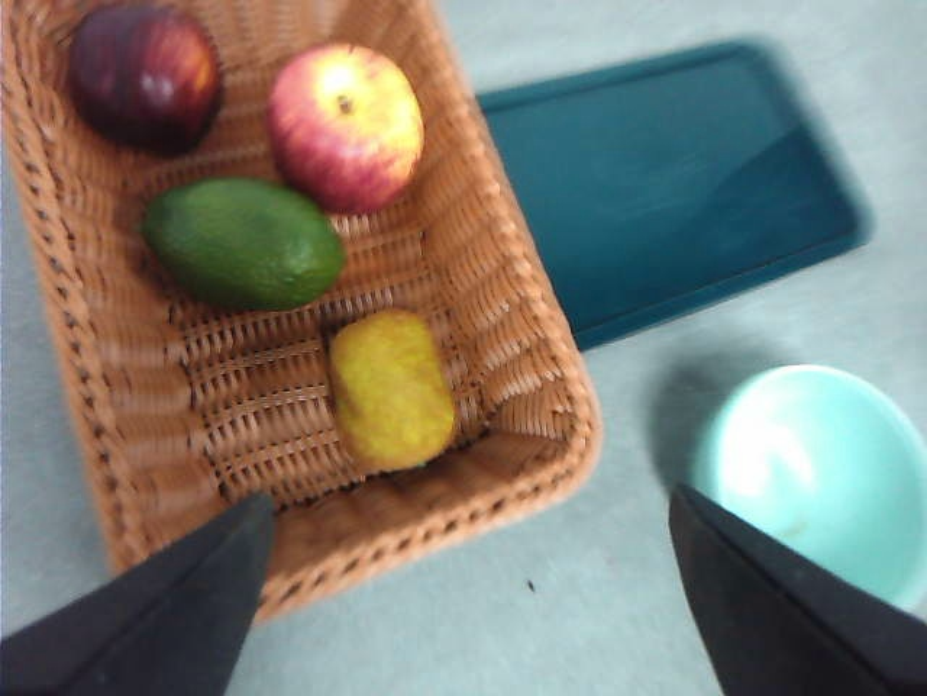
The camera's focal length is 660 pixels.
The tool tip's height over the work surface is 20 centimetres.
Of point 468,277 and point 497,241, point 497,241 is higher.
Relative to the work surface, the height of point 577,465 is 6 centimetres.
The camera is 32 centimetres above the work surface.
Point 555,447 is 6 centimetres above the work surface.
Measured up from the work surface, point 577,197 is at 0 centimetres.
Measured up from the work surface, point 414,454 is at 5 centimetres.
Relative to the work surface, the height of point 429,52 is 7 centimetres.
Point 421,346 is 5 centimetres above the work surface.
